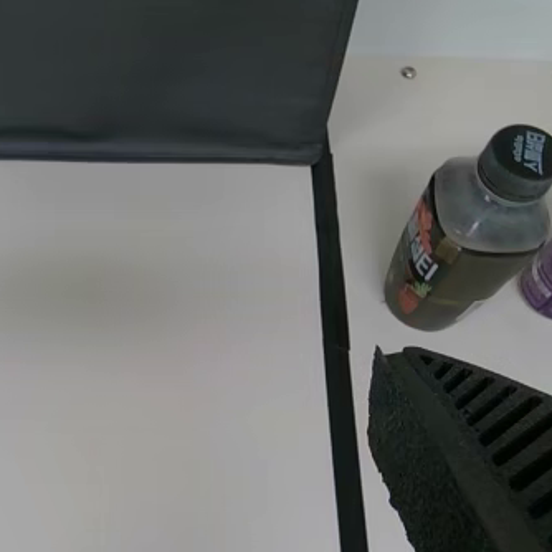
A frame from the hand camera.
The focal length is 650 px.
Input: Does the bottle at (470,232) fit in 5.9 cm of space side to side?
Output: No
